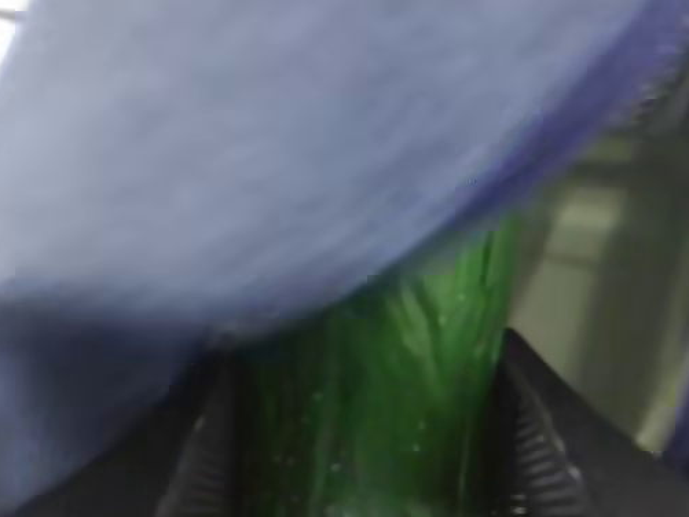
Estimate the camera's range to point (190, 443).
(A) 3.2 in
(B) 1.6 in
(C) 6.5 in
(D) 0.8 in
A
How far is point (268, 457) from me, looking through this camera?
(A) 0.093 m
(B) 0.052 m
A
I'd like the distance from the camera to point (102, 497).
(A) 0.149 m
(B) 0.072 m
B
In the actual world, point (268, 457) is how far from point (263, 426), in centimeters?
0.4 cm
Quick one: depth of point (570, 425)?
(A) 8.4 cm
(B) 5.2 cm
A
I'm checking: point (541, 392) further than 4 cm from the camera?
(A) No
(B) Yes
B
